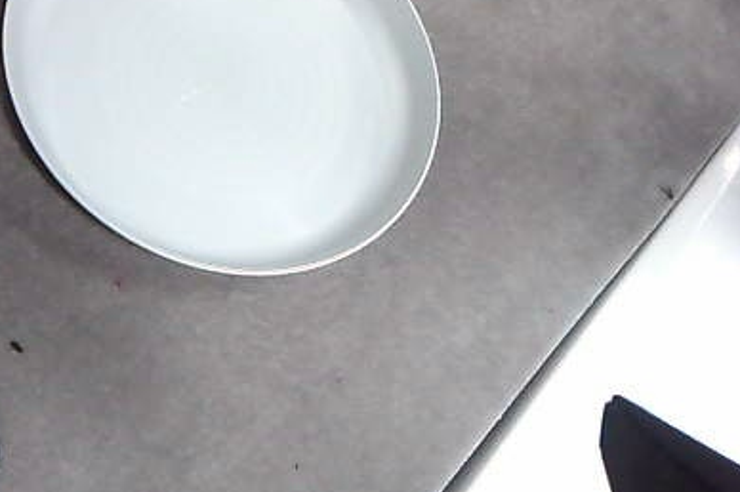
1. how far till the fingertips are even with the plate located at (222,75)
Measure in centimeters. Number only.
26.4
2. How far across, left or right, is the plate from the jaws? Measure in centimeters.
3.5 left
